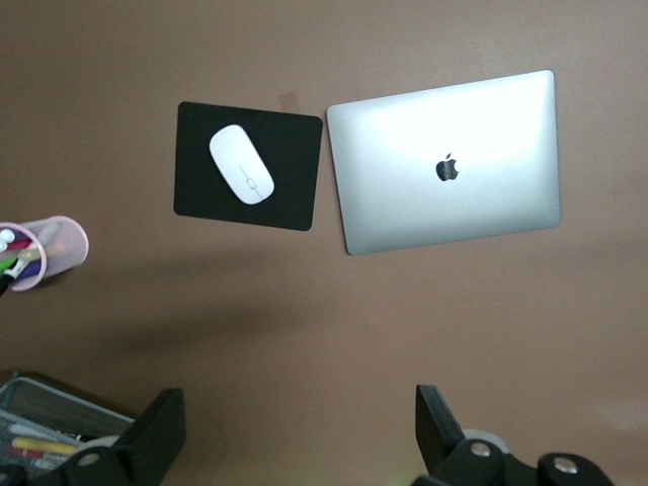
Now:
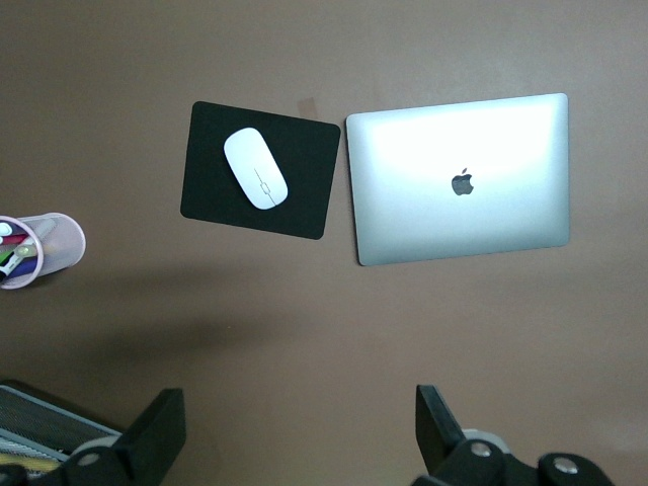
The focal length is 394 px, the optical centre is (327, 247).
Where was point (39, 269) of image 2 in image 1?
[44, 271]
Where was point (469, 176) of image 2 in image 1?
[453, 161]
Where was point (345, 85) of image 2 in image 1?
[325, 76]
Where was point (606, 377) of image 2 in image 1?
[605, 357]
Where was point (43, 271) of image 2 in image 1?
[48, 273]
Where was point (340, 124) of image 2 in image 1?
[322, 116]
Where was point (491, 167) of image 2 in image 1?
[476, 151]
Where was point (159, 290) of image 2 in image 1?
[159, 285]
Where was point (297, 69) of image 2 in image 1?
[276, 63]
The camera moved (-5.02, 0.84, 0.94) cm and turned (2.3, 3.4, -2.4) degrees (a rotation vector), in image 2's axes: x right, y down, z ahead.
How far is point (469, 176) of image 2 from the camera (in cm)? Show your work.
In image 1: (453, 161)
Lens distortion: small
Without the rotation = (453, 161) rotated by (-2.3, -3.4, 2.4) degrees = (430, 183)
Shift in x = 430 - 469 = -39 px
Pixels from centre = 430 - 327 = 103 px
Depth = (focal length * move right - pixels from centre * move ahead) / shift = (394 * (-5.02) - 103 * 0.94) / (-39) = (-1977.88 - 96.82) / (-39) = -2074.7 / (-39) = 53.2 cm
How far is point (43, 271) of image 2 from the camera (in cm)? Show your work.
In image 1: (48, 273)
Lens distortion: small
Without the rotation = (48, 273) rotated by (-2.3, -3.4, 2.4) degrees = (9, 278)
Shift in x = 9 - 43 = -34 px
Pixels from centre = 9 - 327 = -318 px
Depth = (focal length * move right - pixels from centre * move ahead) / shift = (394 * (-5.02) - (-318) * 0.94) / (-34) = (-1977.88 - (-298.92)) / (-34) = -1678.96 / (-34) = 49.4 cm
